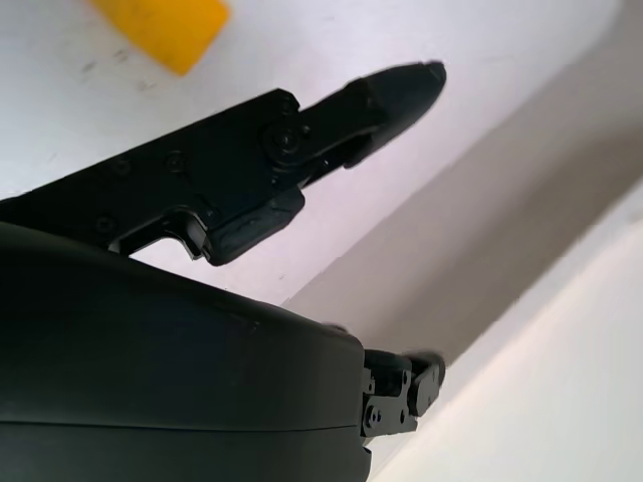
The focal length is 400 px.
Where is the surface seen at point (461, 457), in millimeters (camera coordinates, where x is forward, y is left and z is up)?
(681, -229, -375)

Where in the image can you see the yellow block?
(166, 30)

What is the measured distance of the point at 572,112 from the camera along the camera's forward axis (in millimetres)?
873

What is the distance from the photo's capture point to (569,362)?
72.8 cm

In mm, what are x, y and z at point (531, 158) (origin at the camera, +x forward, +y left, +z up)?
(870, -448, 186)

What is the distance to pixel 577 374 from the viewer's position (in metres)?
0.72

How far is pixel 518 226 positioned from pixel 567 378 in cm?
31.5

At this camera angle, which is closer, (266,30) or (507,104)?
(266,30)

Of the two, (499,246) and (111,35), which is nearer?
(111,35)

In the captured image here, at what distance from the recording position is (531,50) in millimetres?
642

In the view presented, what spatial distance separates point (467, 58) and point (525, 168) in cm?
43.8

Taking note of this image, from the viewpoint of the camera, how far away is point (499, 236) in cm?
84.6

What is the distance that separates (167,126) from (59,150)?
71 mm

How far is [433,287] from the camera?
819 mm

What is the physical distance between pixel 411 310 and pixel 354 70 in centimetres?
54.0

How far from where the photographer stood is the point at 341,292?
2.428ft

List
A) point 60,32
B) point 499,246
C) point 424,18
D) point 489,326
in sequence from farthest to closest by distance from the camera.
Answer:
point 499,246
point 489,326
point 424,18
point 60,32

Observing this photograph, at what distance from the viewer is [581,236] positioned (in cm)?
70.1
